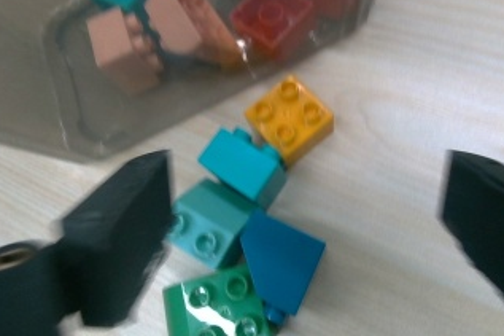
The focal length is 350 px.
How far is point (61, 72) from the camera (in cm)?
11.6
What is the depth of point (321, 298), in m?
0.155
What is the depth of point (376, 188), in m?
0.167
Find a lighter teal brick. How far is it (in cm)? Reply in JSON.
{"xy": [207, 220], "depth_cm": 14.4}
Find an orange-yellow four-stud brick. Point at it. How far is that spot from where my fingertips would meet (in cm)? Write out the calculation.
Where the fingertips would meet: at (304, 164), depth ≈ 11.2 cm
Orange-yellow four-stud brick: at (291, 117), depth ≈ 16.5 cm
Forward = object depth - fingertip depth = 16.5 - 11.2 = 5.3 cm
Right of the fingertips ≈ -0.2 cm
Down from the fingertips ≈ -2.0 cm
Straight-line distance = sqrt(forward^2 + right^2 + down^2) = sqrt(5.3^2 + (-0.2)^2 + (-2.0)^2) = 5.7 cm
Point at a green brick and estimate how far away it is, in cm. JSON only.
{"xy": [215, 308], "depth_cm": 14.0}
